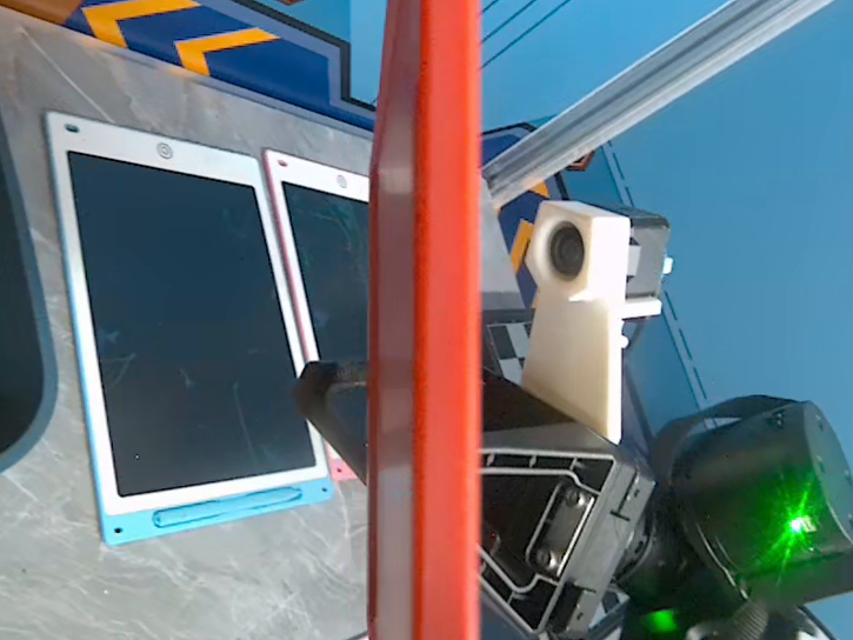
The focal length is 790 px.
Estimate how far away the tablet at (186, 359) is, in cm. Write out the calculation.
True size ≈ 28.0 cm
Edge pixels: (140, 132), (219, 520)
Size in pixels = √((219 - 140)² + (520 - 132)²) = 396 px
Distance = focal length · true size / size in pixels = 790 · 28.0 / 396 = 55.9 cm
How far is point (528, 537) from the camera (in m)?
0.272
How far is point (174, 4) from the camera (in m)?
0.645
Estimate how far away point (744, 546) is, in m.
0.322
